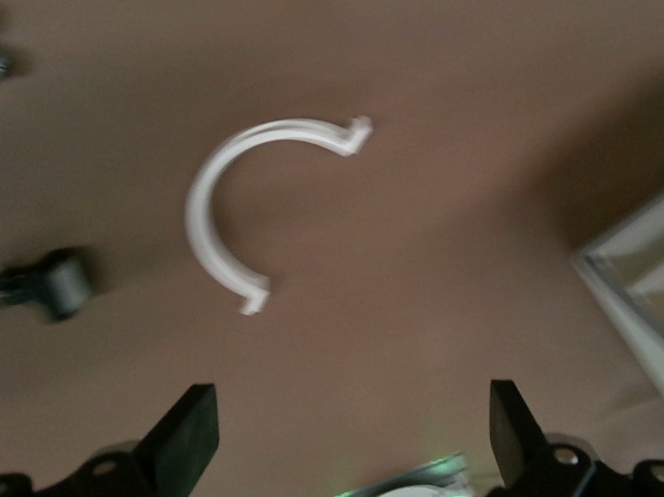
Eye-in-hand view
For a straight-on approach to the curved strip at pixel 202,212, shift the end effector 14 centimeters left and 5 centimeters up.
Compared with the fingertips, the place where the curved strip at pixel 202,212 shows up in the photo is higher.
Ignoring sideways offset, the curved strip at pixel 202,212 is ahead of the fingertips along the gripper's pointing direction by 21 centimeters.
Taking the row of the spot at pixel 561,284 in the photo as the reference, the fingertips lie below it.
